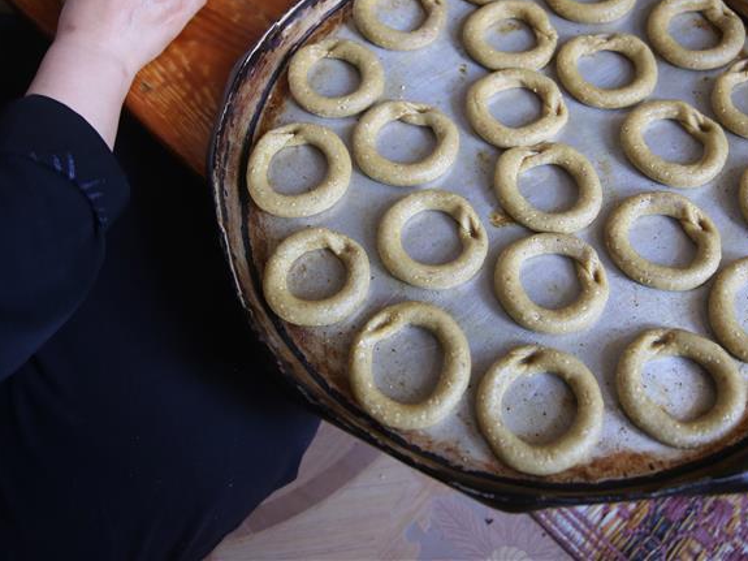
Q1. width of the dough ring with overlapping end at pixel (569, 439), in cm?
A1. 7.8 cm.

Q2. width of the ring-shaped dough cookie at pixel (446, 376), in cm?
A2. 7.8 cm.

